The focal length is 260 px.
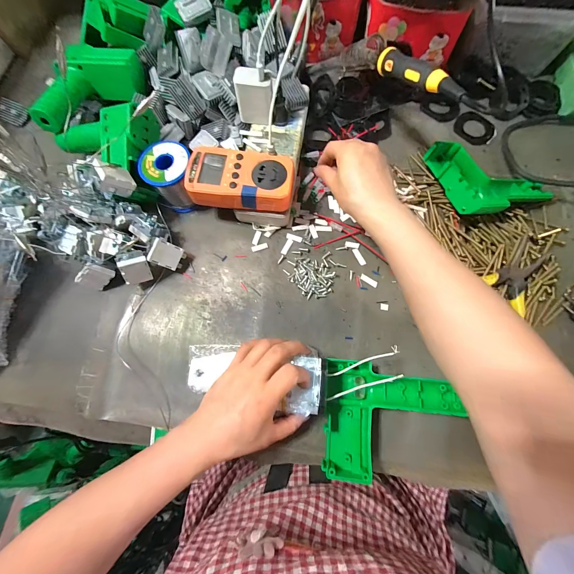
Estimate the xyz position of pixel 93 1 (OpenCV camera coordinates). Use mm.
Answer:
(-280, -414, 375)

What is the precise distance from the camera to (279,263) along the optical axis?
1.139 ft

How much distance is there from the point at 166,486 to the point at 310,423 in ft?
0.50

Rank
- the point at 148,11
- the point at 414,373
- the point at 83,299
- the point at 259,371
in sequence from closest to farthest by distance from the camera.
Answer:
1. the point at 259,371
2. the point at 414,373
3. the point at 83,299
4. the point at 148,11

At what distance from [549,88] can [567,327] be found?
37.7cm

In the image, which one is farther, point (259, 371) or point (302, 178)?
point (302, 178)

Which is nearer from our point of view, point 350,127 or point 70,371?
point 70,371

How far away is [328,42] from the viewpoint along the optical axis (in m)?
0.41

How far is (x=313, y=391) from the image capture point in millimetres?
278

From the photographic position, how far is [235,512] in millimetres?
264

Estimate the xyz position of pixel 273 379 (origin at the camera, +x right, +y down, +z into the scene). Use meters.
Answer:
(-0.013, 0.089, 0.250)

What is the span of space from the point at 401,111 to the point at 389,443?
0.48 m

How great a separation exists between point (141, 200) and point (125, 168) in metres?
0.04

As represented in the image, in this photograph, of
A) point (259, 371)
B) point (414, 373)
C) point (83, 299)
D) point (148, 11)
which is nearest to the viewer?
point (259, 371)

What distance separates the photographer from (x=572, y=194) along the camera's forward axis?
36.4cm

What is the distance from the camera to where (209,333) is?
0.33 meters

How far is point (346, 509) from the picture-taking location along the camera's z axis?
0.26 meters

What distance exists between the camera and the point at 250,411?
0.24 meters

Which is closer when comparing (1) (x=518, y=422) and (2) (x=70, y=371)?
(1) (x=518, y=422)

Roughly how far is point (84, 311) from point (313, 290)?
0.985 feet

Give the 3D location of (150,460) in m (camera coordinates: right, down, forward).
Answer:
(-0.125, 0.159, 0.236)

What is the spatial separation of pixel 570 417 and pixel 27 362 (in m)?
0.53

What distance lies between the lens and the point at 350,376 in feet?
0.99
